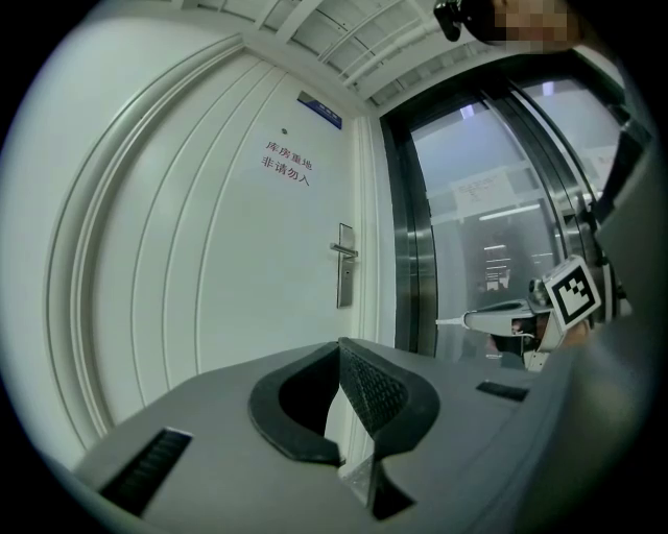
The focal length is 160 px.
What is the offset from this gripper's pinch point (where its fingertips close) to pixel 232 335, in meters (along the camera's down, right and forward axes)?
(0.125, -0.271, 0.222)

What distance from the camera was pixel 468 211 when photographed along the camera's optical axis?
0.69 meters

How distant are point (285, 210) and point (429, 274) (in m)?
0.80

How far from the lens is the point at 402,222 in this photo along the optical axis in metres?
0.87

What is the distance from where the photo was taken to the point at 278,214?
461mm

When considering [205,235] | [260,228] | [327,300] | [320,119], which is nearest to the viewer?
[205,235]

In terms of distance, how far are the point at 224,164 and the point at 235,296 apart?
0.38m

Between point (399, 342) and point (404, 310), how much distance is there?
0.17m

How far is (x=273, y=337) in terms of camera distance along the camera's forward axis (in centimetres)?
40.3

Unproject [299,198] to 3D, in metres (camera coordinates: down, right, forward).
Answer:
(-0.232, -0.133, 0.518)

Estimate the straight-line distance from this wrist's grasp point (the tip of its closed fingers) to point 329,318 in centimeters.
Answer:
45.4

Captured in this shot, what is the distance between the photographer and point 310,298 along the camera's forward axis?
0.50m

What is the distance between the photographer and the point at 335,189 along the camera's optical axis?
64.6 cm

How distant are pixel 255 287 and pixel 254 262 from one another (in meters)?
0.07

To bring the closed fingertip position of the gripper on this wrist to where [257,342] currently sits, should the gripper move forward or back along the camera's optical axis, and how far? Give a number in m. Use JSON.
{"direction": "forward", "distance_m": 0.259}

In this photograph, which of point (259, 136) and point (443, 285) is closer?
point (259, 136)

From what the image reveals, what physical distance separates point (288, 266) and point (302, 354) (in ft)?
1.32

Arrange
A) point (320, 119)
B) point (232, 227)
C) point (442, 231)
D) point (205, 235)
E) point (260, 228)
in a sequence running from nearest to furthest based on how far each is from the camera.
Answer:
point (205, 235) < point (232, 227) < point (260, 228) < point (320, 119) < point (442, 231)

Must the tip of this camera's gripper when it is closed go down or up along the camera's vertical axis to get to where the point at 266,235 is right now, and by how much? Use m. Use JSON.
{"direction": "up", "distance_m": 0.139}

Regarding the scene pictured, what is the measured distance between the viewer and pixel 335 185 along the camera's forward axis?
25.59 inches

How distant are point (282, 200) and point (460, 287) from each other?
2.956ft

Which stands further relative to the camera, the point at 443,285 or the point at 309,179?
the point at 443,285

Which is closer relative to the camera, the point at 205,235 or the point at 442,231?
the point at 205,235

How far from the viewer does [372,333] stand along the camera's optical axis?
23.97 inches

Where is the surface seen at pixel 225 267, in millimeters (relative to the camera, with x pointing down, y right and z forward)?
(7, -280, 347)

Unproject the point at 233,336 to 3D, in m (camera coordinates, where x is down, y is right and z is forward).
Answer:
(0.182, -0.261, 0.333)

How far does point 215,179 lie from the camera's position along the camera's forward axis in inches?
13.30
